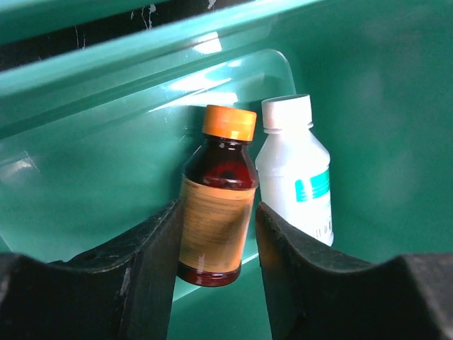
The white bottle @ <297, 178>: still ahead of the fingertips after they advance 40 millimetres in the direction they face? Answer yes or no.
No
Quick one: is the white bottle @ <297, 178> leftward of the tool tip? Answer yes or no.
No
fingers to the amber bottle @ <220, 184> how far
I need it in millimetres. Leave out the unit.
17
